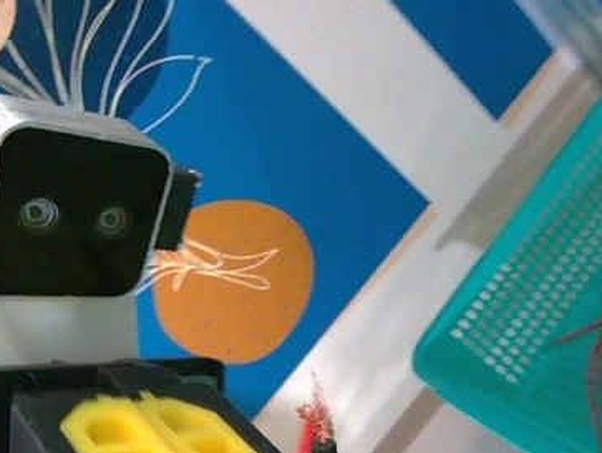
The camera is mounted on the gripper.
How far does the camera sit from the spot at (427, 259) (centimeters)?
roughly 68.7 cm

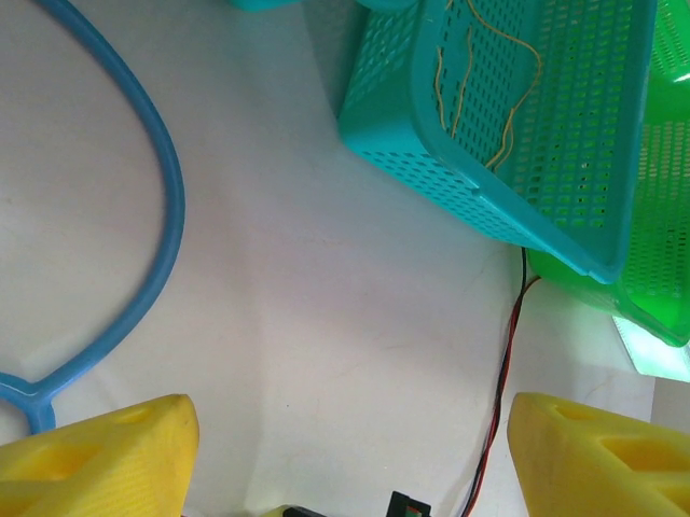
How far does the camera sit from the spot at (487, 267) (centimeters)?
roughly 39.5 cm

